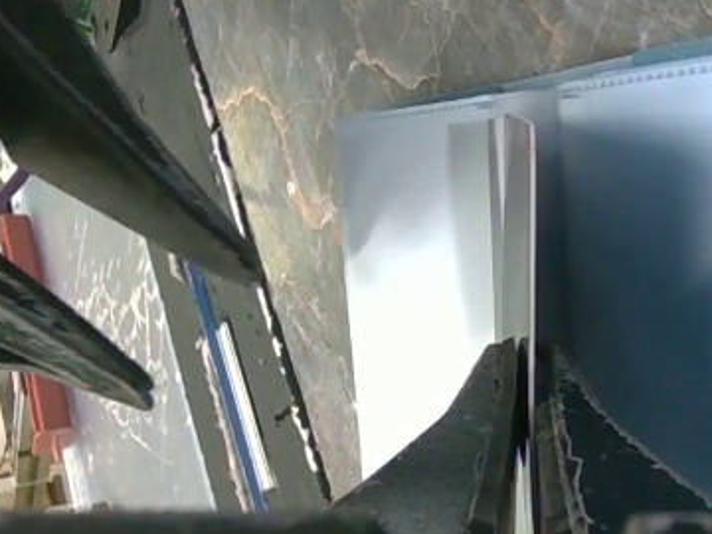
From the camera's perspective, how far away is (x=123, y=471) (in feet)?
1.871

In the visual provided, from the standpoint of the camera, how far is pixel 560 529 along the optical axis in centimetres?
7.1

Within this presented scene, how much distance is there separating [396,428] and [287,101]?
0.399 ft

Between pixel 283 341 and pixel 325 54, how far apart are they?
4.20 inches

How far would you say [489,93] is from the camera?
0.578ft

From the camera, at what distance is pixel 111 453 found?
59.9 centimetres

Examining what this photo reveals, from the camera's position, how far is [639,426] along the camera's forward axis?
13.1 cm

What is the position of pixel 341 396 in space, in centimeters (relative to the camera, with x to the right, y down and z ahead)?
(-0.3, 4.0, 26.8)

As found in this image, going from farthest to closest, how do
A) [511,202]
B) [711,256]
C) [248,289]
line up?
[248,289] > [511,202] > [711,256]

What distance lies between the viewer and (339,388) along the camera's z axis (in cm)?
26.7

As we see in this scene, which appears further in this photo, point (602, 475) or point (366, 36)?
point (366, 36)

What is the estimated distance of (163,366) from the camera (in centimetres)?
44.7

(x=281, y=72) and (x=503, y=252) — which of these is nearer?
(x=503, y=252)

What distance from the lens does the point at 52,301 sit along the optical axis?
180 mm

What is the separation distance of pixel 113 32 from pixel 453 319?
0.313 m

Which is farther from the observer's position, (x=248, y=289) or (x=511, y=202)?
(x=248, y=289)

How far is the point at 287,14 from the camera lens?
269mm

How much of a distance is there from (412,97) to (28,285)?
0.091 meters

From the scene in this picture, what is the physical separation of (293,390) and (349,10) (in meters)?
0.133

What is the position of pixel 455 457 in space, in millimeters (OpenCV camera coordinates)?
(11, 21, 93)

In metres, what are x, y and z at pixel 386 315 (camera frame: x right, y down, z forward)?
(0.008, 0.011, 0.200)

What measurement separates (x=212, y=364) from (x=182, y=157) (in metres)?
0.087

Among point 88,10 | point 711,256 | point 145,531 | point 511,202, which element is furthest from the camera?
point 88,10
